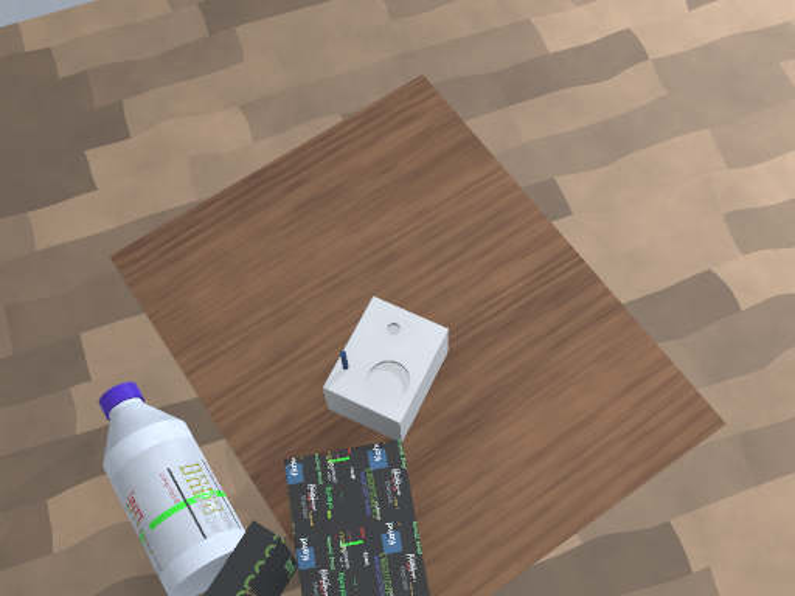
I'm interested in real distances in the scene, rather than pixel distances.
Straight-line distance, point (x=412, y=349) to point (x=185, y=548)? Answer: Approx. 8.3 inches.
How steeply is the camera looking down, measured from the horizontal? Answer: Approx. 65°.
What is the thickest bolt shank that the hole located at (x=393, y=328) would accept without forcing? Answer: Approx. 0.4 inches.
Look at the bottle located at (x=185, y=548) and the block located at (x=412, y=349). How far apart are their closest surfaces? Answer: Approx. 3.8 inches.
